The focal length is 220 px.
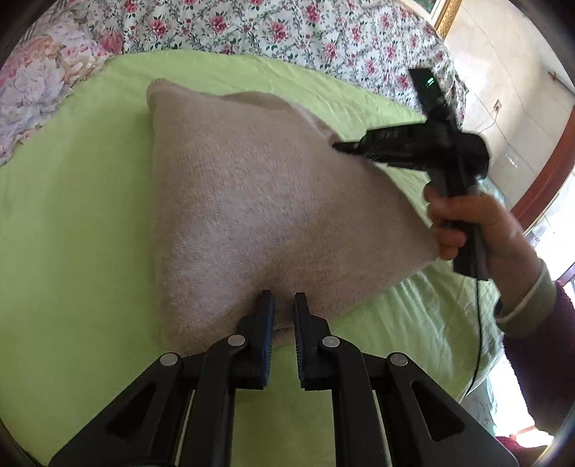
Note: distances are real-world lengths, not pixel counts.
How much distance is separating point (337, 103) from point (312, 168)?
1.262 feet

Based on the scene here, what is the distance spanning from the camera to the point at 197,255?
0.099m

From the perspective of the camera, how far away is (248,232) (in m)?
0.115

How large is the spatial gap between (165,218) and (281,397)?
0.379ft

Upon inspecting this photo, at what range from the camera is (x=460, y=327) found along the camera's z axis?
0.531 feet

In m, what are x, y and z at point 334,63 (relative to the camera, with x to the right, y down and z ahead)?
(0.133, -0.466, 0.438)

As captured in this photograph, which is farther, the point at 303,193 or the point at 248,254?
the point at 303,193

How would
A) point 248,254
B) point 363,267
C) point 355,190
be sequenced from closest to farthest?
1. point 248,254
2. point 363,267
3. point 355,190

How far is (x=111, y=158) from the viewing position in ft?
0.534

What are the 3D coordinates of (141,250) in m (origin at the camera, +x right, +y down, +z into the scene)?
(-0.094, 0.008, 0.124)

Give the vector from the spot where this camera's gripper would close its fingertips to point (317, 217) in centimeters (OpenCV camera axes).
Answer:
(2.1, -4.8, 0.7)

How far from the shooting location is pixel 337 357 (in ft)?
0.213

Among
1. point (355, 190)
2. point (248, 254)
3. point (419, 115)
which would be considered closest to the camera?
point (248, 254)

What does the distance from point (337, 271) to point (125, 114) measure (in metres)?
0.328

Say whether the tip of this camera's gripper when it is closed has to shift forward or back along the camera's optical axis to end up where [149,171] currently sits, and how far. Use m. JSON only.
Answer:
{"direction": "forward", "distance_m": 0.035}

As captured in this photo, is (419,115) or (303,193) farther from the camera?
(419,115)

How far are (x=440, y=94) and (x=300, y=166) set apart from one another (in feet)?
0.510

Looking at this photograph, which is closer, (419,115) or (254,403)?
(254,403)

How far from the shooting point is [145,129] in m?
0.201

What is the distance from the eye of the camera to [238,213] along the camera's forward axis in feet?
0.383

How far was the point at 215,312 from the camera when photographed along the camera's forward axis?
0.306 feet

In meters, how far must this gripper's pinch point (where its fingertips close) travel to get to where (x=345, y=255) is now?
0.045

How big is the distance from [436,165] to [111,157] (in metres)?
0.298

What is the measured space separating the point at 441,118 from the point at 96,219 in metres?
0.295

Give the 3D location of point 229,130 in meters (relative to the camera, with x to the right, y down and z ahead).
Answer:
(-0.039, -0.078, 0.142)

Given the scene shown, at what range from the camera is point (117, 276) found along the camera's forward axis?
10.9 centimetres

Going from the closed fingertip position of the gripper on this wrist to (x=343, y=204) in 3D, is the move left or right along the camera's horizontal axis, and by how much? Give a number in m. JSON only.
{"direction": "right", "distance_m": 0.042}
